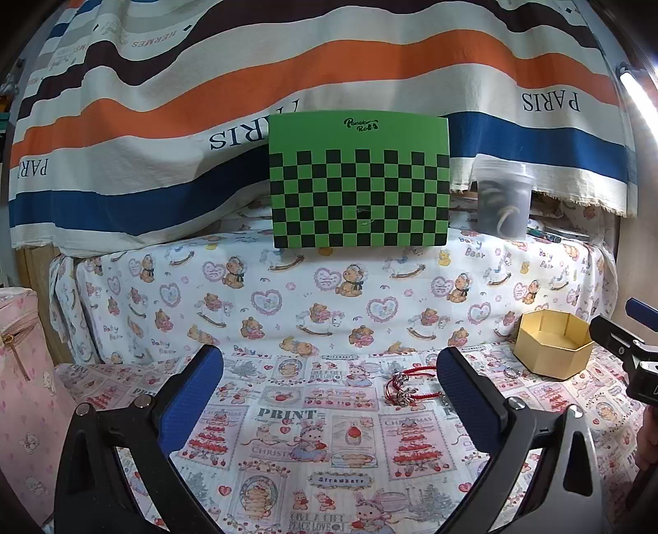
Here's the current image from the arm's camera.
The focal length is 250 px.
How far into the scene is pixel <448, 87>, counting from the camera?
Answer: 0.241 meters
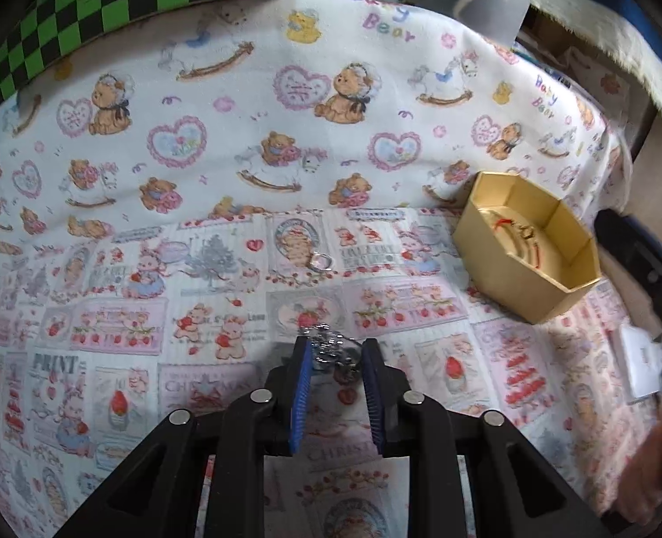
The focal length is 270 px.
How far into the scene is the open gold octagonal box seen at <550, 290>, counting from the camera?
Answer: 0.121 meters
